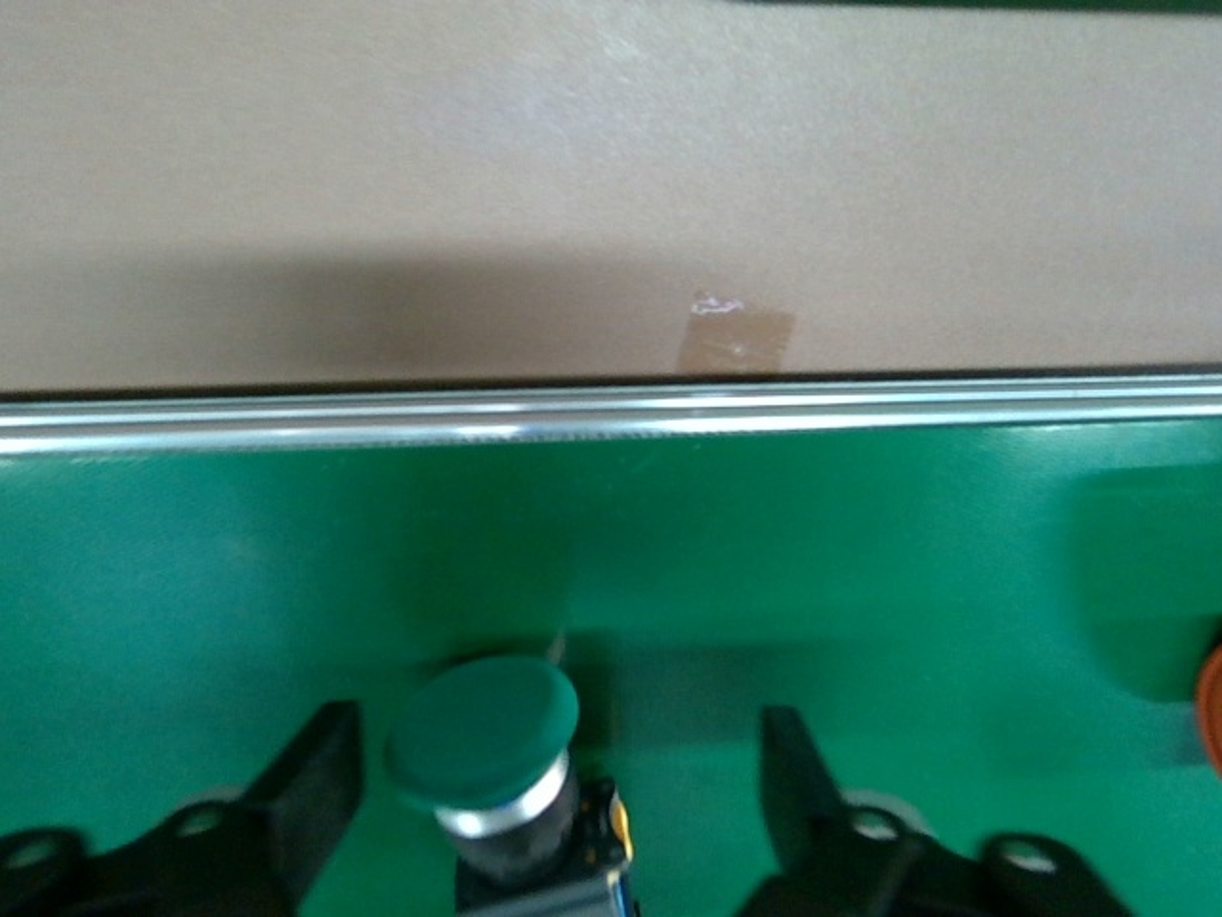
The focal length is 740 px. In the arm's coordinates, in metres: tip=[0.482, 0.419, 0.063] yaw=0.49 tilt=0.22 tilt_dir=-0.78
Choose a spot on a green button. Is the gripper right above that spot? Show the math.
Green button: pixel (485, 732)
Spot straight below the gripper: (567, 730)
Offset right in the picture ~ -0.016 m
Offset up in the picture ~ 0.015 m
Picture right, in the arm's axes = (cos(yaw), sin(yaw)) = (cos(0.49), sin(0.49)) = (0.882, 0.471)
Picture up, in the arm's axes = (-sin(yaw), cos(yaw)) = (-0.471, 0.882)
Move = offset right * picture right + offset up * picture up = -0.016 * (0.882, 0.471) + 0.015 * (-0.471, 0.882) = (-0.021, 0.006) m
Target = tip + move = (0.482, 0.419) + (-0.021, 0.006) = (0.461, 0.425) m
Distance to move = sqrt((-0.021)**2 + 0.006**2) = 0.022 m
Lined up (within 0.02 m)? 0.022 >= 0.02, so no
